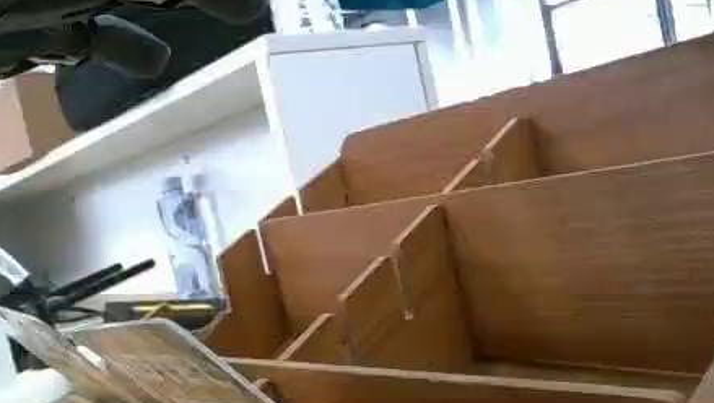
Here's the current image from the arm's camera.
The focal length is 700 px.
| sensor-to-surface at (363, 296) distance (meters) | 0.193 |
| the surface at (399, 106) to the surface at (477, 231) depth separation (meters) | 0.456 |
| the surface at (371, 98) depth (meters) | 0.645 |
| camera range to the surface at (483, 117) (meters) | 0.260 |
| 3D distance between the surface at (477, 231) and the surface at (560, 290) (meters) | 0.028 |
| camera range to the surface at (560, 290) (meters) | 0.194 |
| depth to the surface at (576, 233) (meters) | 0.188 |
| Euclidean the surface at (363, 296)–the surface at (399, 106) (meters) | 0.486 |
